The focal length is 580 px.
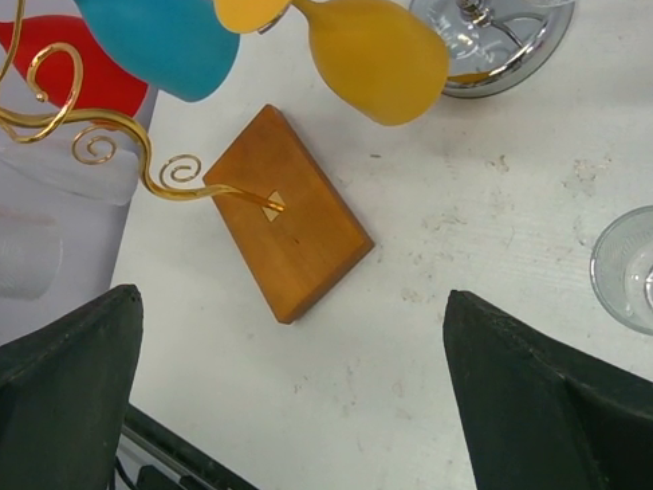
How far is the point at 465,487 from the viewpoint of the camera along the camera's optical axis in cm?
45.9

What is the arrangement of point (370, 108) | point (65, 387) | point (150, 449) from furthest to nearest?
point (150, 449)
point (370, 108)
point (65, 387)

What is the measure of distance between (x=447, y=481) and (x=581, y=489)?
1.383 feet

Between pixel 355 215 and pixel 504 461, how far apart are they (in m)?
0.46

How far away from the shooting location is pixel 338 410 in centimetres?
54.2

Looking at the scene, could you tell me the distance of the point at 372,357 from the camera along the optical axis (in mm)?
529

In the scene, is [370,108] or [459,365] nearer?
[459,365]

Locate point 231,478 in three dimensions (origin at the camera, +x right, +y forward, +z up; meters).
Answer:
(-0.100, 0.609, -0.243)

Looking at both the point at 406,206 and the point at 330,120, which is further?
the point at 330,120

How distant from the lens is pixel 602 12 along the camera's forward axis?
1.480 feet

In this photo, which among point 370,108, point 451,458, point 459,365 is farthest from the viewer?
point 451,458

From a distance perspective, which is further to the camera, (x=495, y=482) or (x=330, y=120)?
(x=330, y=120)

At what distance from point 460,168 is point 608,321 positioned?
17.0 centimetres

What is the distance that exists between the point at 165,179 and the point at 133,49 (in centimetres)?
37.6

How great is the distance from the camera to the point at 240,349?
2.069 ft

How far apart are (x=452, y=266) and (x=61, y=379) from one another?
0.43 metres

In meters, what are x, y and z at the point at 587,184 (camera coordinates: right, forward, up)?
(0.195, 0.439, 0.045)

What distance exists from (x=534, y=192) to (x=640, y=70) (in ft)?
0.38

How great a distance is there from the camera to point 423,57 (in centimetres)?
41.4

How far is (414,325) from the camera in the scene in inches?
20.01

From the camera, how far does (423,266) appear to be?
0.51 metres

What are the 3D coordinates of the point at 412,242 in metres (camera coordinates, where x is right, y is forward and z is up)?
(0.076, 0.524, 0.003)

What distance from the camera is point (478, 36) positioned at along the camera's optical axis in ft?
1.63
